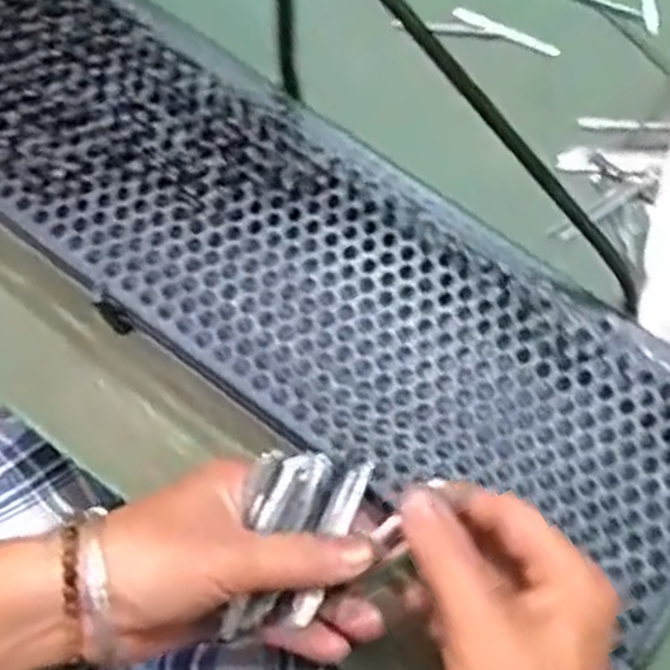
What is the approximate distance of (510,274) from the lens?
45.5 centimetres

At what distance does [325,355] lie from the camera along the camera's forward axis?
445 mm

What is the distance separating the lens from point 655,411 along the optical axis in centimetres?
43.9

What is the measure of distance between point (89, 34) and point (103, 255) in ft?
0.404

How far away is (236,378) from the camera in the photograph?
44.1 cm

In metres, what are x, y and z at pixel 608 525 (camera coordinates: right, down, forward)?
(0.127, 0.088, 0.429)

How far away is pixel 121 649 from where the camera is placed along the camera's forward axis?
355 mm

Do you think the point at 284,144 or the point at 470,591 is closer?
the point at 470,591

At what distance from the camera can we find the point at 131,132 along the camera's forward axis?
0.471m

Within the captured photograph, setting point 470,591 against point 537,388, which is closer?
point 470,591

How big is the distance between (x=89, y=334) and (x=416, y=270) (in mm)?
196

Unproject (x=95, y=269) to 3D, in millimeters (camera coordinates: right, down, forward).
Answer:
(-118, -33, 452)

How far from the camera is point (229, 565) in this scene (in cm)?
35.5

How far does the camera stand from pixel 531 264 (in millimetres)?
456

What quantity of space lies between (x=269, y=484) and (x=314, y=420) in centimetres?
6.2

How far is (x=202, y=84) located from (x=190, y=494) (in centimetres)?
22.5

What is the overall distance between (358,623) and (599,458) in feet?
0.464

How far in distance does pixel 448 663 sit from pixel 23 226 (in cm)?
29.5

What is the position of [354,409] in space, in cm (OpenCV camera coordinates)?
(0.9, 3.5, 43.9)

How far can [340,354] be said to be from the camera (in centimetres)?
44.6
